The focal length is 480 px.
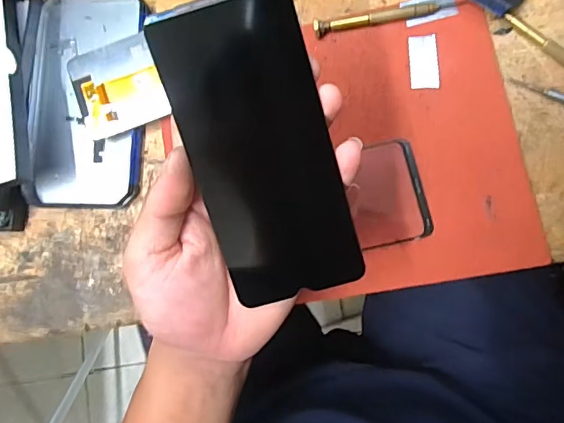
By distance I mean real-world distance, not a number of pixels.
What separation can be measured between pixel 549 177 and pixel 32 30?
0.407m

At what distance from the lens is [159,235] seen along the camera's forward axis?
0.797 feet

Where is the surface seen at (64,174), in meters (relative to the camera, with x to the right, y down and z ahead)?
(-0.177, -0.031, 0.386)

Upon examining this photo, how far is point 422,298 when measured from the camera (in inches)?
18.55

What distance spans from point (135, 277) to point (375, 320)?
34.3 cm

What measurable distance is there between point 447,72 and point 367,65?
5.7cm

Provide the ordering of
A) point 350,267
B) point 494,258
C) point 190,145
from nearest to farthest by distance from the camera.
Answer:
1. point 190,145
2. point 350,267
3. point 494,258

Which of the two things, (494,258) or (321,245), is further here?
(494,258)

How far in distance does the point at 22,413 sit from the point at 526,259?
1.157m

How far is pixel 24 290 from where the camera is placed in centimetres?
38.2

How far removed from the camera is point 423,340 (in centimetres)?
46.7

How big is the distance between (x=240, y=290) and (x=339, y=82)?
176 mm

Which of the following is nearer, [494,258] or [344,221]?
[344,221]

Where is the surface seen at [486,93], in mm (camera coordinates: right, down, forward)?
(146, -86, 334)

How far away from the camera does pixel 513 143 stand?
0.333m

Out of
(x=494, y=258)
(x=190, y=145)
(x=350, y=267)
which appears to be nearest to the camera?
(x=190, y=145)

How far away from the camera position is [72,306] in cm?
37.3

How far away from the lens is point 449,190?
13.23 inches

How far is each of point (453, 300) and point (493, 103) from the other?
200 millimetres

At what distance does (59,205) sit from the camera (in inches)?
15.06

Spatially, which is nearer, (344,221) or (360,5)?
(344,221)

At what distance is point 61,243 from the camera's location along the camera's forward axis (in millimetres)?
382

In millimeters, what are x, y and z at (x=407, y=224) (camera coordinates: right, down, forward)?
(88, 7, 338)
